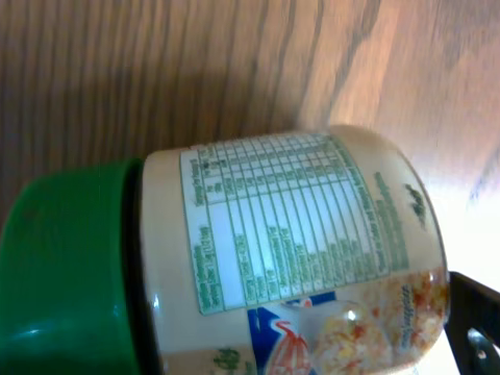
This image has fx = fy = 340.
<question>Exercise: find the lateral displacement from the fingertips to the green round lid at <63, 329>. In m, please. A rough figure will do. Use a full sentence.</question>
<answer>Seen from the wrist camera, the green round lid at <63, 329> is offset from the fingertips by 0.03 m to the left.</answer>
